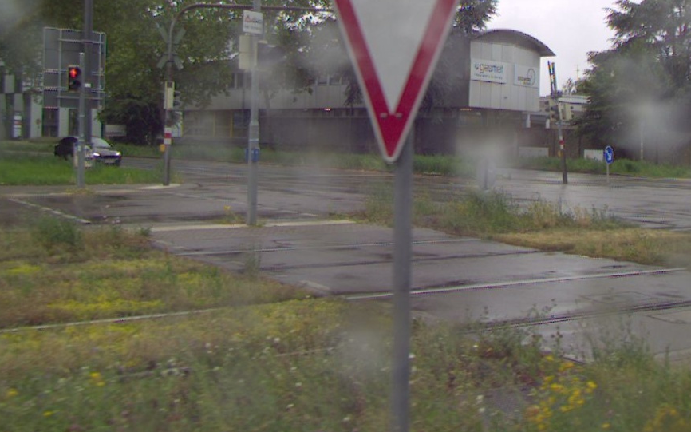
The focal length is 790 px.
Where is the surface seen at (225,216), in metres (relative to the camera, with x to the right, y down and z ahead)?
(-1.95, 0.00, 12.99)

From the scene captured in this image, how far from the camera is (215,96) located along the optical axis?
78.8 meters

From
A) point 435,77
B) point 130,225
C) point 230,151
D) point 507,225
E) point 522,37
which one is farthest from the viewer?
point 522,37

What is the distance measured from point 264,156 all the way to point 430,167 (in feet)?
132

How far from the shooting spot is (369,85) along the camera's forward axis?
239 cm

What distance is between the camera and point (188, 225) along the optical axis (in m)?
11.6

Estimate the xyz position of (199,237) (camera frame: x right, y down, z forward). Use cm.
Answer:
(-193, 26, 1070)

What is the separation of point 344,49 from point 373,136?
294 mm

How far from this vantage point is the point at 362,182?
239 centimetres

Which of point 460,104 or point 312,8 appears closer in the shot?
point 460,104

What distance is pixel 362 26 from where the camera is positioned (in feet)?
7.67

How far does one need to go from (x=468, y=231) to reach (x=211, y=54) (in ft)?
189

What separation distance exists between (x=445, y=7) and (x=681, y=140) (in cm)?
5281

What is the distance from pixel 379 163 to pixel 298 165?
278 millimetres

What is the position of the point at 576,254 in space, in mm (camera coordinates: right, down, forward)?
(2929, 463, 9915)

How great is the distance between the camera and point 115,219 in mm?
10486

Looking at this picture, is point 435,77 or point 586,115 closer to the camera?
point 435,77

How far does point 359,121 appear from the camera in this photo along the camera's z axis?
2389 millimetres

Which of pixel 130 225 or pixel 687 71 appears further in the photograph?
pixel 687 71

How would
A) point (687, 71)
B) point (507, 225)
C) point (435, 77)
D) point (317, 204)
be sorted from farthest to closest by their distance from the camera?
point (687, 71) > point (507, 225) > point (317, 204) > point (435, 77)

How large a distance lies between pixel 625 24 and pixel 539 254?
234ft

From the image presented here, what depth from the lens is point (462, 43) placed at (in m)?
2.26

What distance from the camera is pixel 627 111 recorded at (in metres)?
47.0
